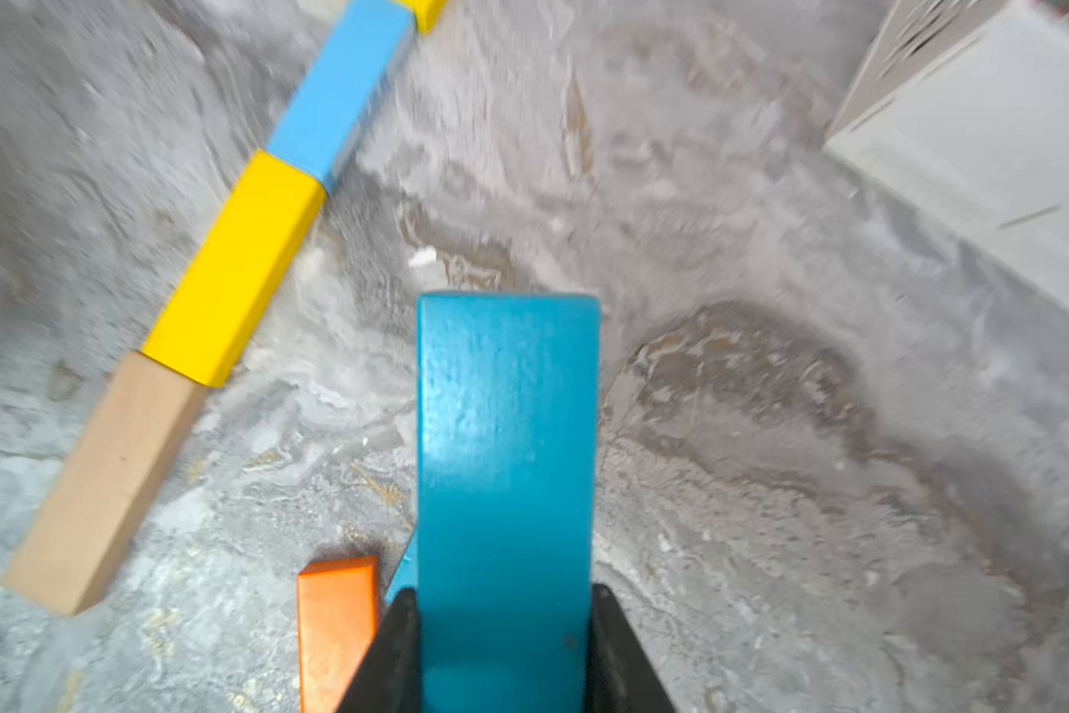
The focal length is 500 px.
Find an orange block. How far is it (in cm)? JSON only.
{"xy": [336, 585], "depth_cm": 19.5}
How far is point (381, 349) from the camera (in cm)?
22.5
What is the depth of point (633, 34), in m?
0.260
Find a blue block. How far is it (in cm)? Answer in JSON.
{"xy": [507, 350], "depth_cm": 8.2}
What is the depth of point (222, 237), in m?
0.212
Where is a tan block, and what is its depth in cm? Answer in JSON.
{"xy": [67, 559], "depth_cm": 18.8}
